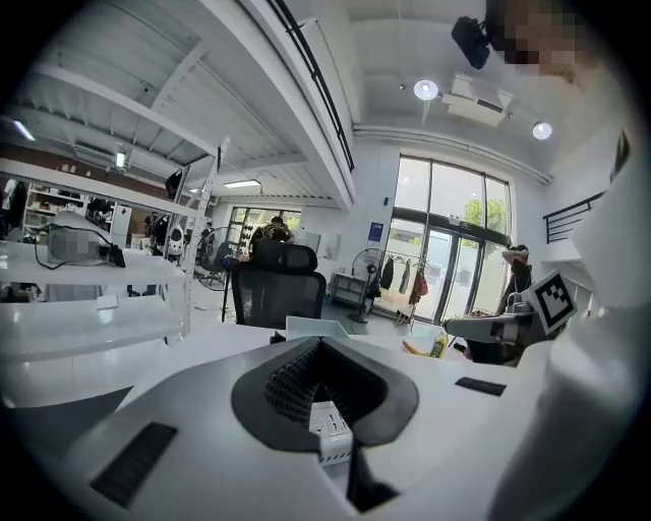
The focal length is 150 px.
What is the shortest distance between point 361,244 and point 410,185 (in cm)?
214.7

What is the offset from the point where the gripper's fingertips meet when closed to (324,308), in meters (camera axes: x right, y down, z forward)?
(-0.012, 0.955, 3.081)

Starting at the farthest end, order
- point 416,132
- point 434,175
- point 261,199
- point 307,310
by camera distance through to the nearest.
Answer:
point 261,199
point 434,175
point 416,132
point 307,310

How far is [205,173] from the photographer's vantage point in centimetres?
285.3

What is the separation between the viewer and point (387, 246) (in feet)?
12.166

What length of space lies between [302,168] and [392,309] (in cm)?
379.8

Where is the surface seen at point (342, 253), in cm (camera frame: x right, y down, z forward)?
(43.3, -19.9, 385.2)

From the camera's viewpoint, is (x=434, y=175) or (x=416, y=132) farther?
(x=434, y=175)

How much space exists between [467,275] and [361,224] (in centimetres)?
318.2

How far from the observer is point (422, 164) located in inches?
136.49

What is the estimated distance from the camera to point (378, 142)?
3.639 meters

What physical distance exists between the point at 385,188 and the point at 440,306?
3405mm

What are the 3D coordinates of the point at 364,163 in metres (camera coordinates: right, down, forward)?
(1.092, -2.729, 3.748)

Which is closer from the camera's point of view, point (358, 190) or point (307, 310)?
point (307, 310)

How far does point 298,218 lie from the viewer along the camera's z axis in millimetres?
4579

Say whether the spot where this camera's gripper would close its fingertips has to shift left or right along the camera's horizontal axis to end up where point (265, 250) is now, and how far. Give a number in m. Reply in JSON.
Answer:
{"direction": "left", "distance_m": 0.303}

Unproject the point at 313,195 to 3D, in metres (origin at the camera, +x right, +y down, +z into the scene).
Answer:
(-0.310, -1.802, 3.985)

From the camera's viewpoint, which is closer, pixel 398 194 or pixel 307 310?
pixel 307 310

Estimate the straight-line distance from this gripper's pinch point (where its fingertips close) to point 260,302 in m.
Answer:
0.689

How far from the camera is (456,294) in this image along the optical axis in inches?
128.47

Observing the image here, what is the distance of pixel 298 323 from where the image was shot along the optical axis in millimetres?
406

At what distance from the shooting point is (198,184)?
10.662 ft

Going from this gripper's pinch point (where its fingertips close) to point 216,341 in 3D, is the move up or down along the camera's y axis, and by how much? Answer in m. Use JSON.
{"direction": "down", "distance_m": 0.190}

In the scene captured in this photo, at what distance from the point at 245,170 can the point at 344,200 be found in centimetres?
215.7

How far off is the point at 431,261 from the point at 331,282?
2.646 m

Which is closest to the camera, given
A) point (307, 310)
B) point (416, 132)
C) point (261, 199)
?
point (307, 310)

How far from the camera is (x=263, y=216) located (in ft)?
16.268
